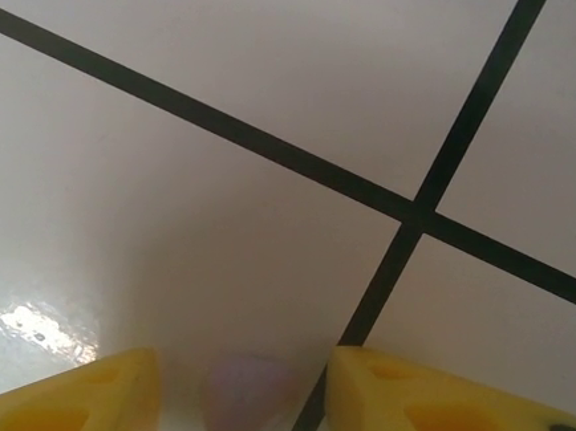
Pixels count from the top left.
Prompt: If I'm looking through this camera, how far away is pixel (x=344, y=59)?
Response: 8.7 centimeters.

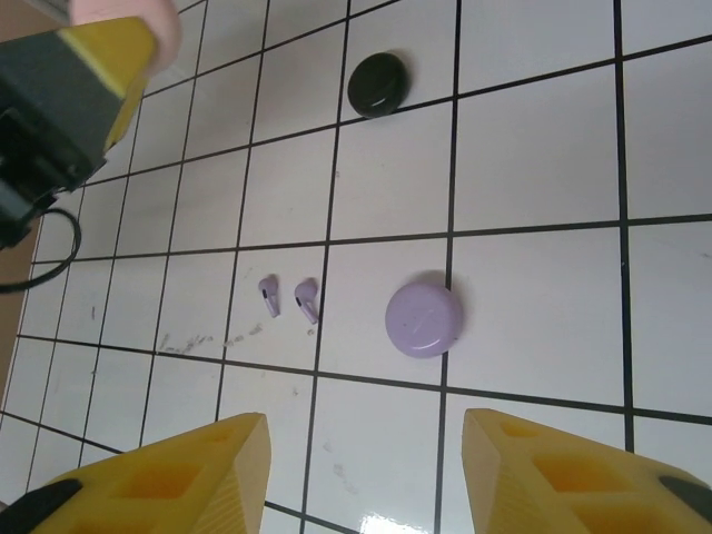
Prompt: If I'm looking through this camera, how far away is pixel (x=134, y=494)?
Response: 6.6 centimeters.

